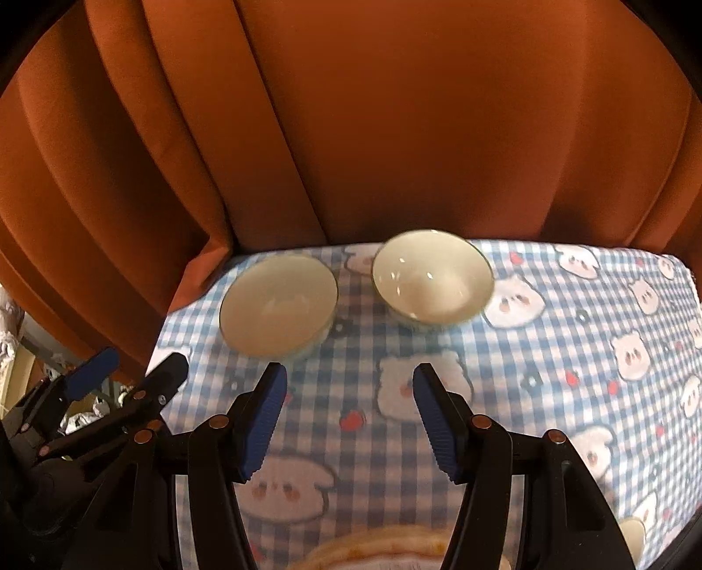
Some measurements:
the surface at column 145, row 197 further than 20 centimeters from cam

Yes

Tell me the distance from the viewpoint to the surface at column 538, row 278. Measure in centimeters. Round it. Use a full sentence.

From the lens, the surface at column 538, row 278 is about 32 centimeters away.

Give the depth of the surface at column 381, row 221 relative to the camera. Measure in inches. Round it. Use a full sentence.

The distance from the camera to the surface at column 381, row 221 is 14 inches.

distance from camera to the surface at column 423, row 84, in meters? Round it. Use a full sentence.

The surface at column 423, row 84 sits 0.19 meters from the camera.

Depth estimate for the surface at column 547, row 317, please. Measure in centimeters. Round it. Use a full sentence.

Measured from the camera, the surface at column 547, row 317 is 28 centimeters away.

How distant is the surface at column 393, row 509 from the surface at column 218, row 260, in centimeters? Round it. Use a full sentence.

The distance from the surface at column 218, row 260 to the surface at column 393, row 509 is 36 centimeters.

